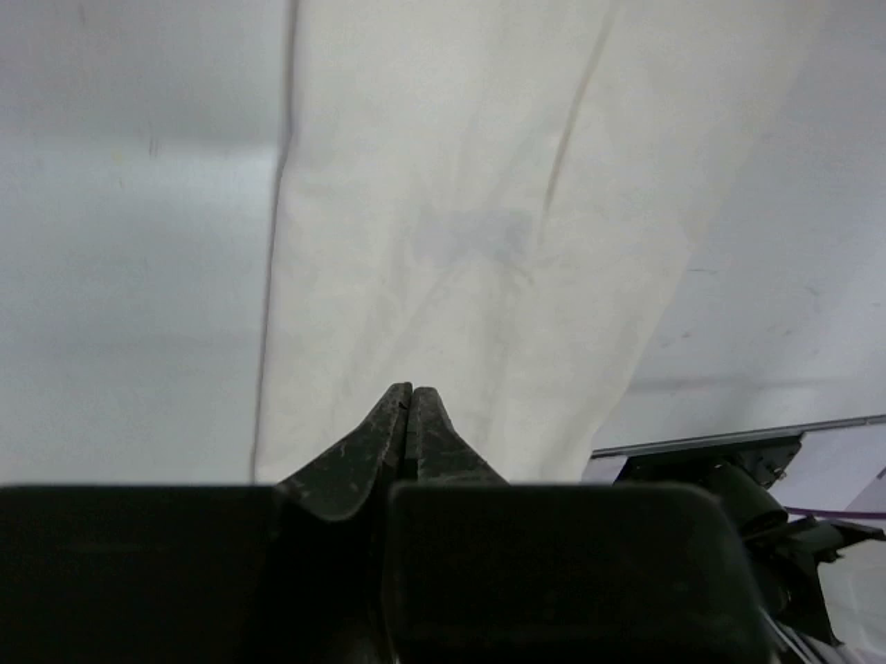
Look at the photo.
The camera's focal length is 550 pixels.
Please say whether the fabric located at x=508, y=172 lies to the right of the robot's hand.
yes
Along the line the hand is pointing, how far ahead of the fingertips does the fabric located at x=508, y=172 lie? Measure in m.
approximately 0.126 m
